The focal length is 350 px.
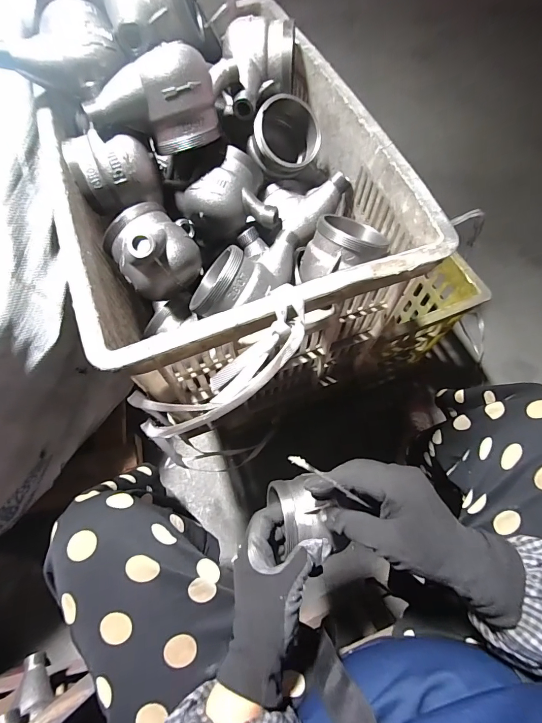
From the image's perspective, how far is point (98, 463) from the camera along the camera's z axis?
657 mm

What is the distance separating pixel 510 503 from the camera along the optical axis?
0.376m

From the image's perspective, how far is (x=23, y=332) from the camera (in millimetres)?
413

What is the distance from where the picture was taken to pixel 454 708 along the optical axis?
231mm

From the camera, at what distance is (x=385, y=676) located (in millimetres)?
288

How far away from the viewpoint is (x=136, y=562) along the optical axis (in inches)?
12.70

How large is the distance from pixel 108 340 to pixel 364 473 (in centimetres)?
23.3

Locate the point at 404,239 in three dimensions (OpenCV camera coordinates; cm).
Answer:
(13.7, -12.5, 36.3)

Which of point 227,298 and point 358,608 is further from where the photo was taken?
point 358,608

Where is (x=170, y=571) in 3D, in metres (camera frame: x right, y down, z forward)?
(-0.094, 0.197, 0.332)

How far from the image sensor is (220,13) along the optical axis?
409 mm

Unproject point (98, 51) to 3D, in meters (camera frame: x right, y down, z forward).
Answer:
(-0.173, -0.311, 0.356)

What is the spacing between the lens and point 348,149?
41.1 centimetres

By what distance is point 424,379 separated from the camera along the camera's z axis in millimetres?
897

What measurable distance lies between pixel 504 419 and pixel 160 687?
43.9cm

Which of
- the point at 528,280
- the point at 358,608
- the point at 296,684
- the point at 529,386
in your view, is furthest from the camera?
the point at 528,280

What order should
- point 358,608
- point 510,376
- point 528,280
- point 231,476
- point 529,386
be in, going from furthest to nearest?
1. point 528,280
2. point 510,376
3. point 231,476
4. point 358,608
5. point 529,386

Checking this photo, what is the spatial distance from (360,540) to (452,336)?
0.796 metres

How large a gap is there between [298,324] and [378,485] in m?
0.145

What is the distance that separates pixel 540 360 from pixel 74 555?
1.108 metres

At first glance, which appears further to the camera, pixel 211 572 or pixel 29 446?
pixel 29 446

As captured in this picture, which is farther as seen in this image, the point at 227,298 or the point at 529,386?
the point at 529,386

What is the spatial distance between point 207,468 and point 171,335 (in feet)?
1.864
